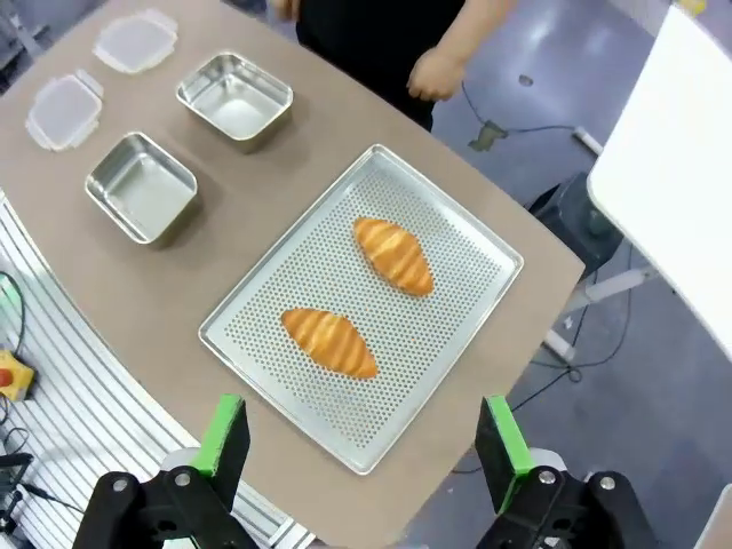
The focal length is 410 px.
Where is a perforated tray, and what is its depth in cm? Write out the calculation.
Location: (316, 268)
Edges: (277, 408), (452, 200)
Span in pixels = sqrt((452 - 277)^2 + (408 - 200)^2) = 272 px
Physical span ≈ 40.8 cm
Depth = focal length * physical span / span in pixels = 410 * 40.8 / 272 = 61.5 cm
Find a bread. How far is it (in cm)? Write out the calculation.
Location: (324, 334)
Edges: (298, 309), (370, 377)
Span in pixels = sqrt((370 - 298)^2 + (377 - 309)^2) = 99 px
Physical span ≈ 13.2 cm
Depth = focal length * physical span / span in pixels = 410 * 13.2 / 99 = 54.7 cm
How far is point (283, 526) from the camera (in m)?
0.620
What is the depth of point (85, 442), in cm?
61.0
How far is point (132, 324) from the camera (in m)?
0.545
